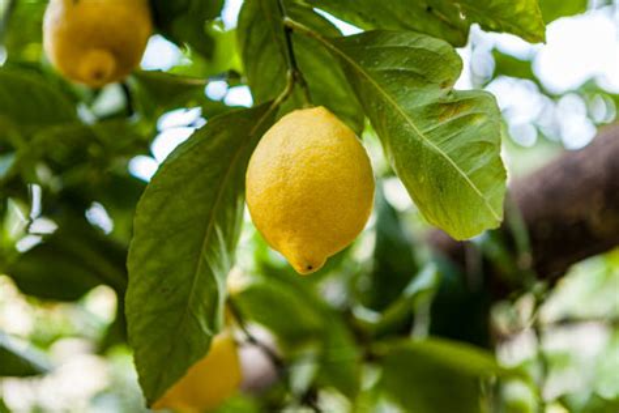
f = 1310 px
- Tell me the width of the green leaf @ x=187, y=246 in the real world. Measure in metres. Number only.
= 0.053
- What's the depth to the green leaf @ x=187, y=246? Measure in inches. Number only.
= 27.6
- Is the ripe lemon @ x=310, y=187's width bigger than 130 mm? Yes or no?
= No
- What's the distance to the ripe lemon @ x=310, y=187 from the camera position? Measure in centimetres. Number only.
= 62.0
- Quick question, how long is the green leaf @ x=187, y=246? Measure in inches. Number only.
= 6.2
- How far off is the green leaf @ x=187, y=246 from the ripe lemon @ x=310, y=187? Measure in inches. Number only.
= 4.2
